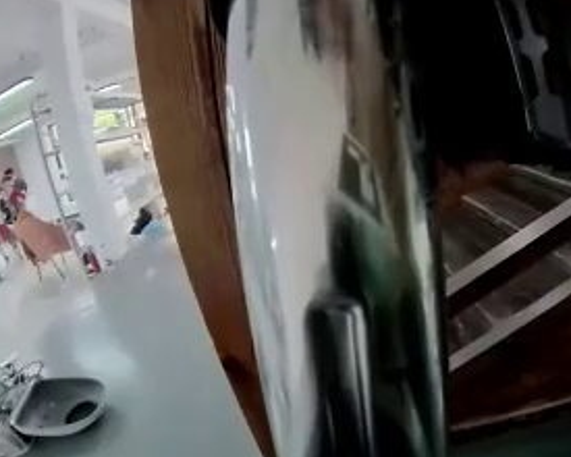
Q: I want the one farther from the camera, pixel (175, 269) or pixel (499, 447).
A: pixel (175, 269)
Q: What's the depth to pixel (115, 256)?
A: 298.8 cm
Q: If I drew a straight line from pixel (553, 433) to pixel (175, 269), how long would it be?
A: 258.1 cm
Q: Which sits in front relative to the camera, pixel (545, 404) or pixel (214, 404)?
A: pixel (545, 404)
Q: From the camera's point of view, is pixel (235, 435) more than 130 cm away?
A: no
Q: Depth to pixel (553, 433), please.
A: 62.6 cm
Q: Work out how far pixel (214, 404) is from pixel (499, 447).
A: 105.1 cm
